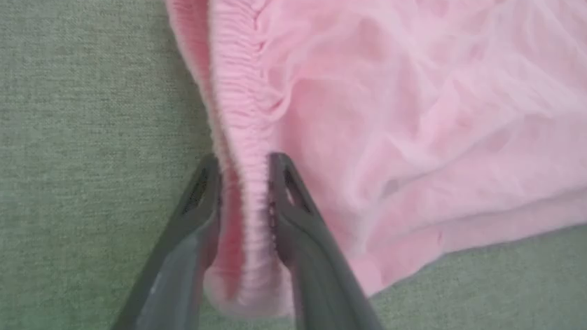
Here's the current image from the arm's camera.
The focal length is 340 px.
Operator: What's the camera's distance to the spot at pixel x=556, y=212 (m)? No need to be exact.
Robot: 0.21 m
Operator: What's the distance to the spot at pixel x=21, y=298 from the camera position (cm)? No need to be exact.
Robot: 9 cm
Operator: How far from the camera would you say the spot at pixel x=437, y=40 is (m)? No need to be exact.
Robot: 0.17 m
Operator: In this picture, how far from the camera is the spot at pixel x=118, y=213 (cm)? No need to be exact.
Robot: 11 cm
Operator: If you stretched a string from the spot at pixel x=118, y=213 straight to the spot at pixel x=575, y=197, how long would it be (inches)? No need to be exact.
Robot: 9 in
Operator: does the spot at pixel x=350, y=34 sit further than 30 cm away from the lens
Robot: no
